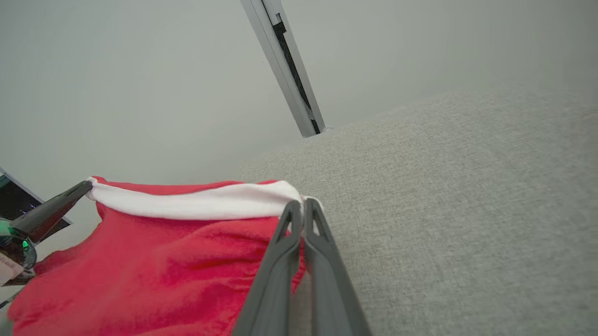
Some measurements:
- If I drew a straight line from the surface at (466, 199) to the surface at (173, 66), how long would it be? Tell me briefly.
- I'd say 601 mm.
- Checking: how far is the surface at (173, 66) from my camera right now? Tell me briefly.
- Approximately 510 mm.
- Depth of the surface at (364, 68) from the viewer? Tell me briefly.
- Maybe 497 mm.
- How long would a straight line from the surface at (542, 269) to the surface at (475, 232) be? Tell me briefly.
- Best guess: 29 mm.
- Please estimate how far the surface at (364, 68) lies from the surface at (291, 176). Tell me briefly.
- Roughly 396 mm.
